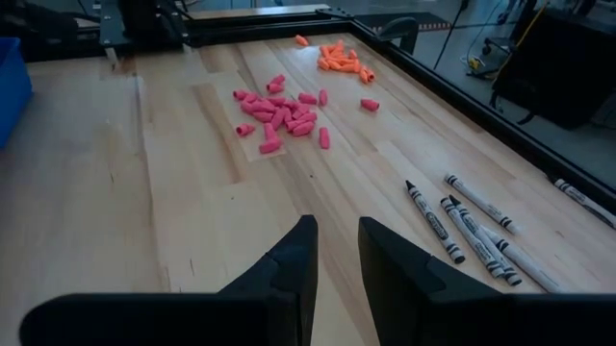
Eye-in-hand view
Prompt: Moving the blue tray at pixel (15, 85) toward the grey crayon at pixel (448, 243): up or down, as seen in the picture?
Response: down

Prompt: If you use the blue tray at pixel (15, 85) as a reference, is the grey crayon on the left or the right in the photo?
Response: right

